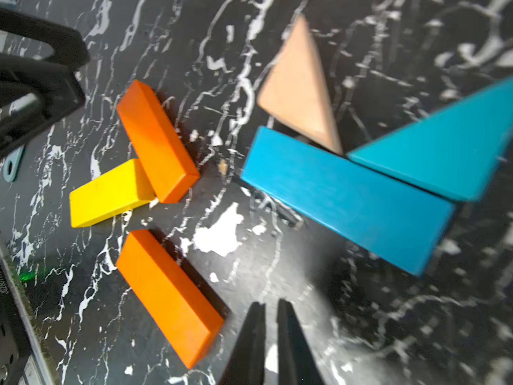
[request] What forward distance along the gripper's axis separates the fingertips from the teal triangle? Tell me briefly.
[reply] Something like 9 millimetres.
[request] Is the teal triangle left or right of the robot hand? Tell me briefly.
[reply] Right, no doubt.
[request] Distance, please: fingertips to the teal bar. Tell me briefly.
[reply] 54 millimetres.
